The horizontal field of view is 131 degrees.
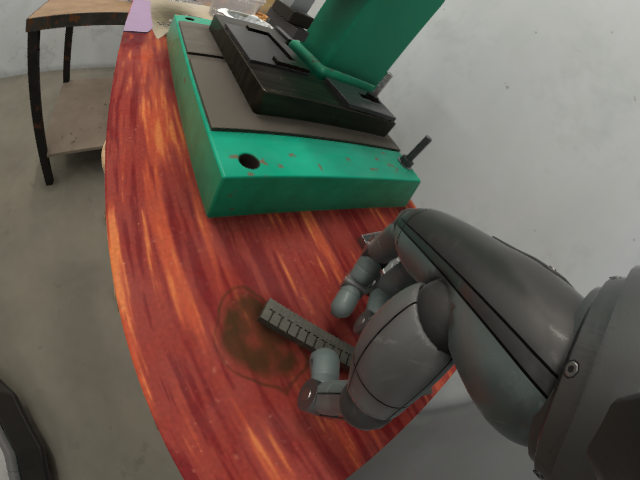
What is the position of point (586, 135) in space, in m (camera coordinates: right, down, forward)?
(0.431, -0.169, 0.280)

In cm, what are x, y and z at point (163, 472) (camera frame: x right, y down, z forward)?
(-43.3, 64.4, 49.3)

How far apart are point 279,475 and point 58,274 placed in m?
0.950

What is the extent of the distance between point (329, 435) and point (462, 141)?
51.4cm

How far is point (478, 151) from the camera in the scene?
440mm

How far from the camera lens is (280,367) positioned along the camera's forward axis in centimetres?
17.1

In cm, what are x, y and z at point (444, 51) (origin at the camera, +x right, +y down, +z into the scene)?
(25.4, -38.4, 43.8)

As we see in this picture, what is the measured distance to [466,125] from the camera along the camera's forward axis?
447 mm

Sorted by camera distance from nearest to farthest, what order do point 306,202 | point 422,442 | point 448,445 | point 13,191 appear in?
point 306,202, point 448,445, point 422,442, point 13,191

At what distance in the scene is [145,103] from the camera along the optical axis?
0.235 metres

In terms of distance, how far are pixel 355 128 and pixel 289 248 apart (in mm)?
174

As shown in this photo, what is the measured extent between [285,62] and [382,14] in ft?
0.455

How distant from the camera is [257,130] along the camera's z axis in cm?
21.8

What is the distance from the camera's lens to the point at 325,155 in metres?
0.255

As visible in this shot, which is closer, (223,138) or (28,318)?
(223,138)

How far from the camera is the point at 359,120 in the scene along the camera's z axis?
301 millimetres

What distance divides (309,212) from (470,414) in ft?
1.780

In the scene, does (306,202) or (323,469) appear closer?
(323,469)

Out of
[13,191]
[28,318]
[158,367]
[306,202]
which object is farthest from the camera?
[13,191]

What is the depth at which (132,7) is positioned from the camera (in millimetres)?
347

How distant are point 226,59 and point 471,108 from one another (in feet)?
1.408

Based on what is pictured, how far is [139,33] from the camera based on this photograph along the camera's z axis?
0.306 metres
